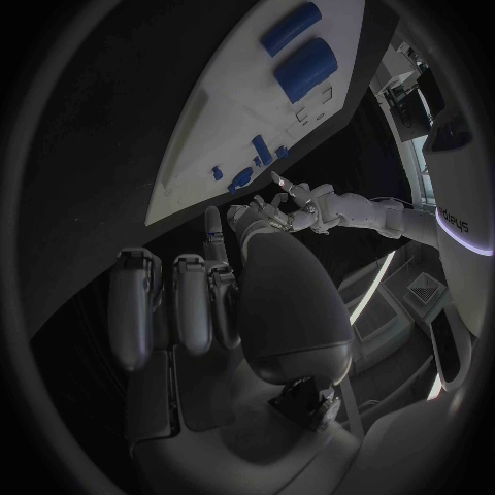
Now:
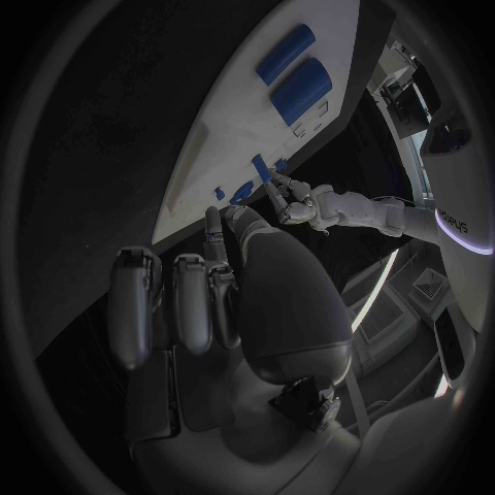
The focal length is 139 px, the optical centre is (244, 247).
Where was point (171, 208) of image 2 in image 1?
[166, 184]
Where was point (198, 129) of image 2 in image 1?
[197, 96]
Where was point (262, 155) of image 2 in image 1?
[263, 136]
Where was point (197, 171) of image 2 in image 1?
[194, 143]
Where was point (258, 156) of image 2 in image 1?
[259, 137]
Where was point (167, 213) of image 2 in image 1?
[162, 190]
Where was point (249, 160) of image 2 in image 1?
[249, 140]
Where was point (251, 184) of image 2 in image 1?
[250, 170]
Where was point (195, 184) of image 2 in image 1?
[192, 157]
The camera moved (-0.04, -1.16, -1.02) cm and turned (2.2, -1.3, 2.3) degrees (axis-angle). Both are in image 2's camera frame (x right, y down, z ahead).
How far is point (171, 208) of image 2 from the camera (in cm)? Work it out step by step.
Same point in image 1: (166, 184)
Lens distortion: too large to triangulate
Depth by eye ≈ 15.1 cm
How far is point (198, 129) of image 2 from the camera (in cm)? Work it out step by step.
Same point in image 1: (197, 96)
Lens distortion: too large to triangulate
Depth by eye ≈ 9.5 cm
